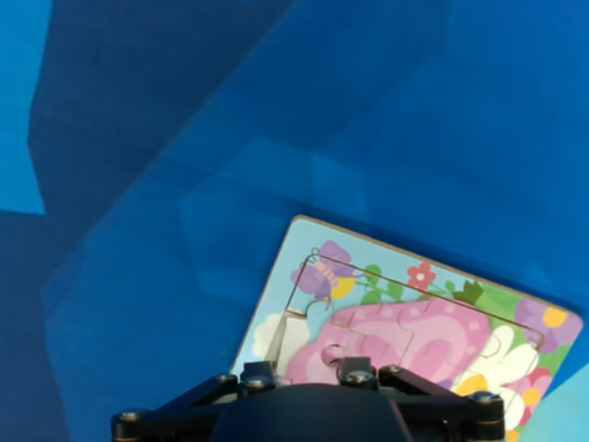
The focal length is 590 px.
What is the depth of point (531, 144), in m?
0.256
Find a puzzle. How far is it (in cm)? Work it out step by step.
Pixel: (362, 300)
Edges: (264, 291), (545, 392)
Apparent size = √((545 − 264)² + (392 − 291)²) = 299 px
Actual size ≈ 14.9 cm
Distance from the camera = focal length × actual size / apparent size = 590 × 14.9 / 299 = 29.4 cm
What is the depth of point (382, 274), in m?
0.270
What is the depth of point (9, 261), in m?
0.261
